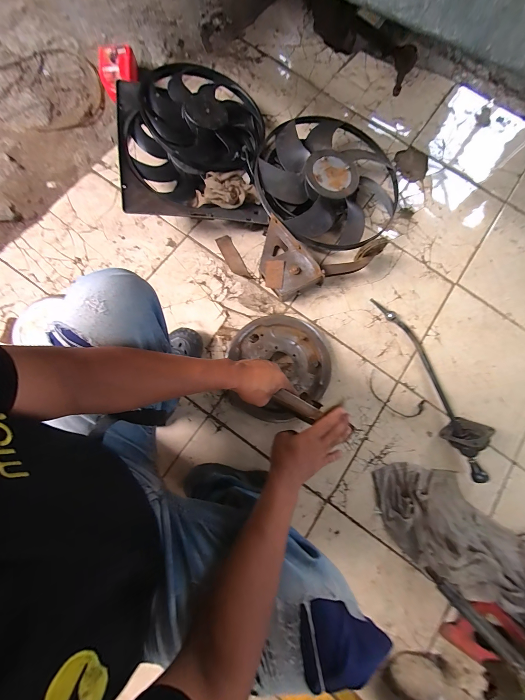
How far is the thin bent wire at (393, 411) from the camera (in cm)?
81.2
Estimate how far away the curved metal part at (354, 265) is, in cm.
80.0
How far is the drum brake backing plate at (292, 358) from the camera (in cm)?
79.1
